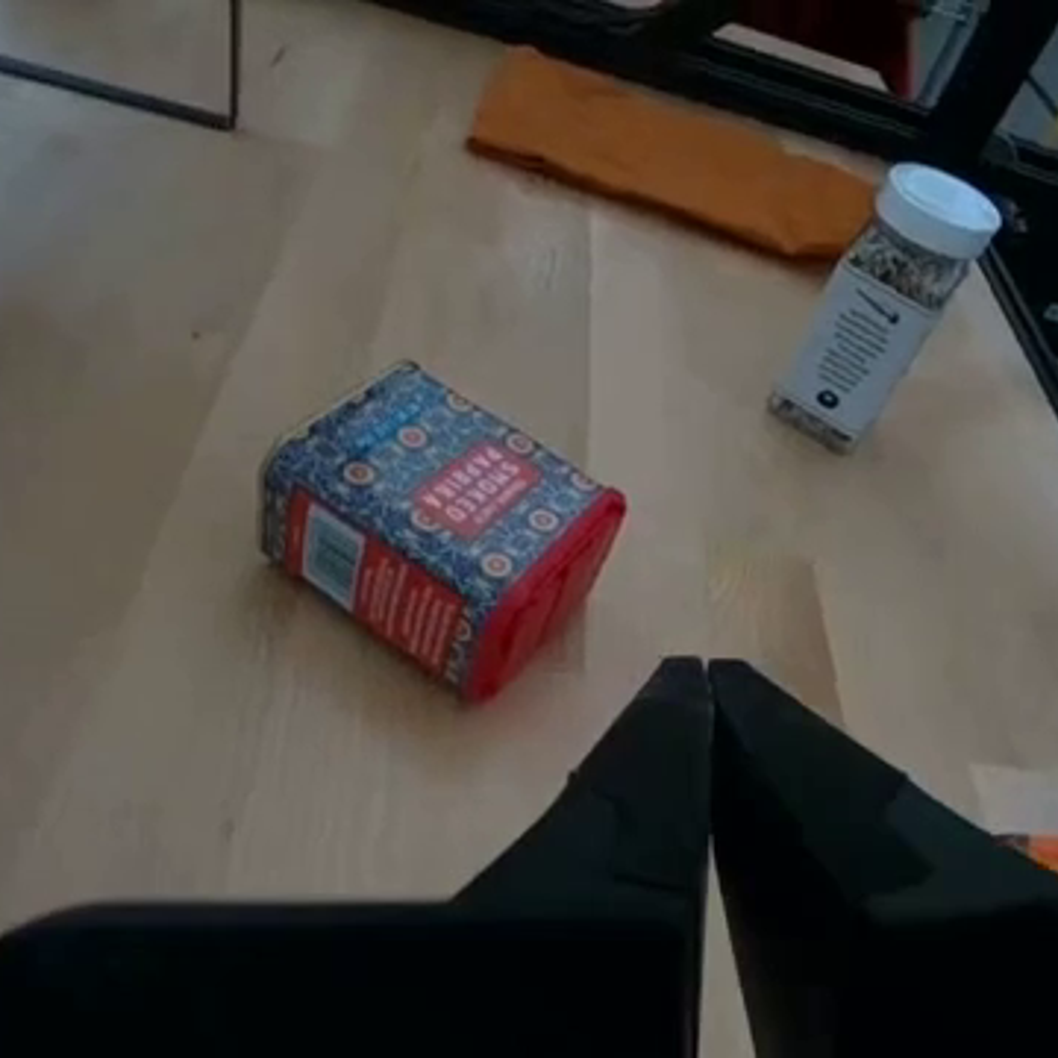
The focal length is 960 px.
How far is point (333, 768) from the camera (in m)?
0.24
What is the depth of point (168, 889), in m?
0.21
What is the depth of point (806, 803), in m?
0.07
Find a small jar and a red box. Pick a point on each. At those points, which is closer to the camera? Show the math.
Small jar: at (903, 265), depth ≈ 34.7 cm
Red box: at (433, 518), depth ≈ 24.9 cm
Compare the depths: 24.9 < 34.7
Answer: red box
